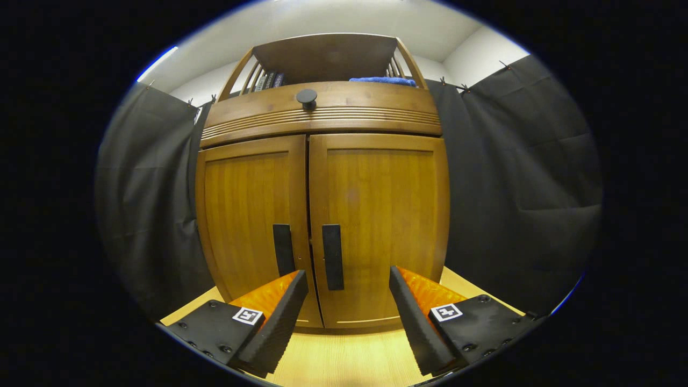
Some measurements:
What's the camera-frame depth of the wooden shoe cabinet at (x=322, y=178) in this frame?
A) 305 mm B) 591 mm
A
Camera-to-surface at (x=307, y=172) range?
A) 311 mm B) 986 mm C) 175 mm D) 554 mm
A
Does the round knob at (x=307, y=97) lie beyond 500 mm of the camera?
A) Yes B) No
B
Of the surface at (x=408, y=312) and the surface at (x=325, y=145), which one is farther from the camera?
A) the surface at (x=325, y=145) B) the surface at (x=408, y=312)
A
